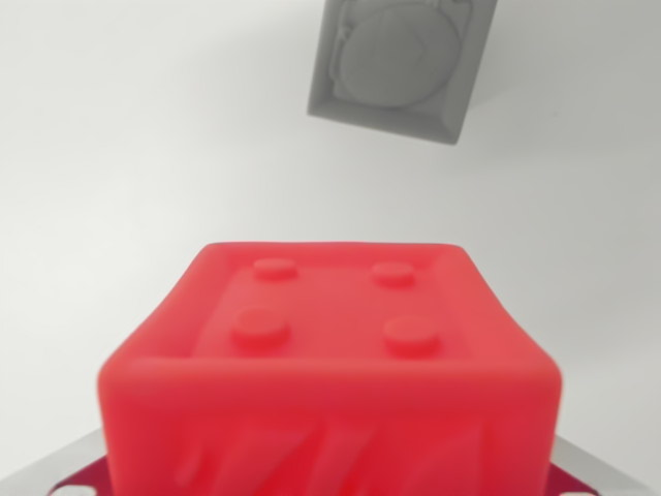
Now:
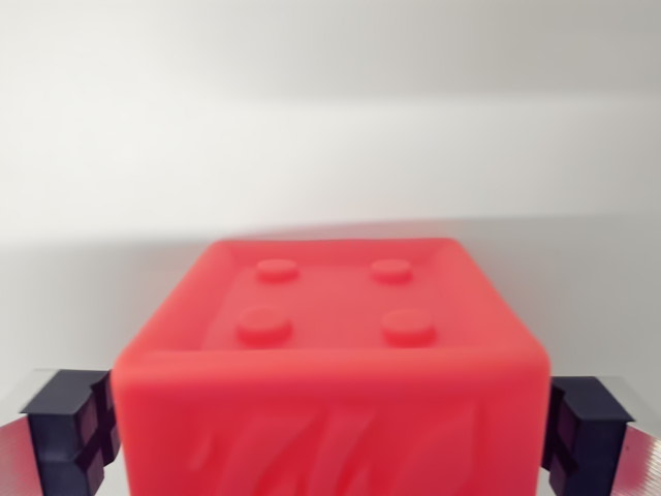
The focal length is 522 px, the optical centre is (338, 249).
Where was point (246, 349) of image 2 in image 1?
moved
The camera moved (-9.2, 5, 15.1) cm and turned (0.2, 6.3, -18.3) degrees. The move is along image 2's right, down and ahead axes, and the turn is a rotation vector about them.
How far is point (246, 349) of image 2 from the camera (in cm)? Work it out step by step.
Match in image 1: it moved, so can't triangulate
Depth by eye ≈ 7.1 cm
